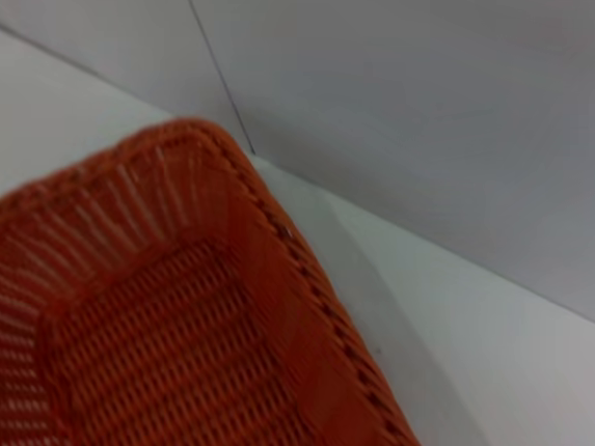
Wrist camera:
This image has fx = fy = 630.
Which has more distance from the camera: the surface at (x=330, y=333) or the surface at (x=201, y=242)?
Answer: the surface at (x=201, y=242)
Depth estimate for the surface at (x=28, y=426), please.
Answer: 37.6 cm
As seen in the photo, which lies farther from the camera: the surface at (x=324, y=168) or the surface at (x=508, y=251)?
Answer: the surface at (x=324, y=168)
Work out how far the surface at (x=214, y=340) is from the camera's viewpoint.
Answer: 39.2 cm
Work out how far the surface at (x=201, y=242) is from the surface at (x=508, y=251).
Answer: 19.9 cm
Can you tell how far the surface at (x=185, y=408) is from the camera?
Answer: 37.3 cm
